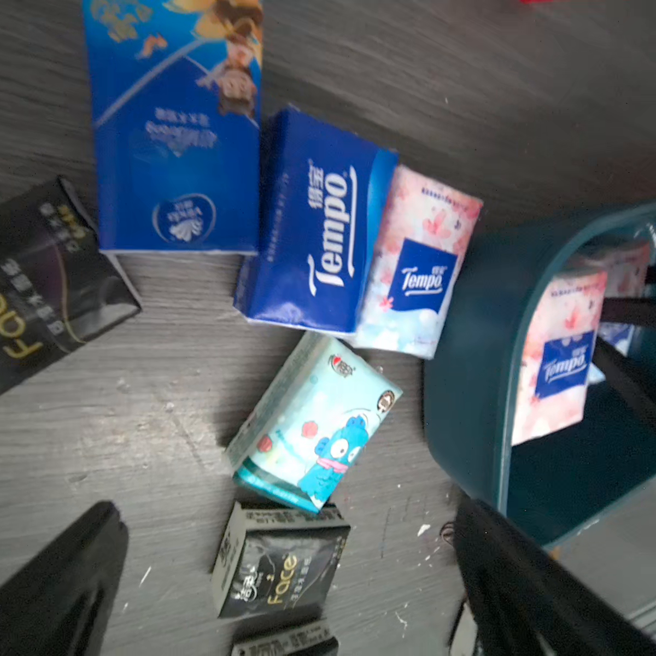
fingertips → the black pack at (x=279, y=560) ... 4.0 inches
